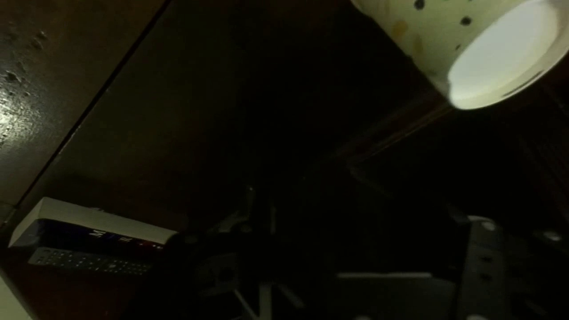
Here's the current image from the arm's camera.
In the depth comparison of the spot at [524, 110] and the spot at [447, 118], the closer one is the spot at [524, 110].
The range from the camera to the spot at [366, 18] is 9.9 in.
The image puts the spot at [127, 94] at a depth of 11.0 in.
